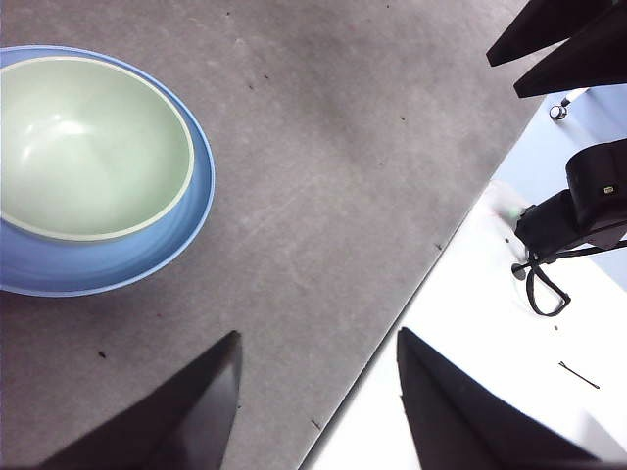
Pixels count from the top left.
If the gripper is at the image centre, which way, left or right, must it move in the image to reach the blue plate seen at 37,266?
left
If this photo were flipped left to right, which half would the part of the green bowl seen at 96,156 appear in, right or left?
right
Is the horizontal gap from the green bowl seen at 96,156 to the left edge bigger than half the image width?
no
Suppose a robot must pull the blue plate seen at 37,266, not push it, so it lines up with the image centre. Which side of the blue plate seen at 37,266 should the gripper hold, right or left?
right
